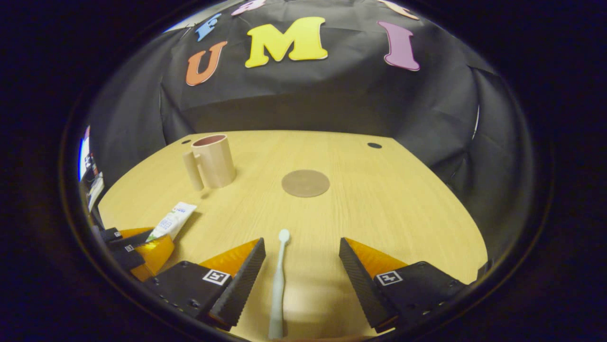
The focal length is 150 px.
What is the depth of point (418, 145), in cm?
54.6
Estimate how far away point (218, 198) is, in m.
0.25
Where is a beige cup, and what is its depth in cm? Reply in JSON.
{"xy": [207, 160], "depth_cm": 24.1}
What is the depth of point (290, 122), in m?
0.63
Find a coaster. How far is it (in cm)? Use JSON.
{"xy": [304, 182], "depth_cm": 31.4}
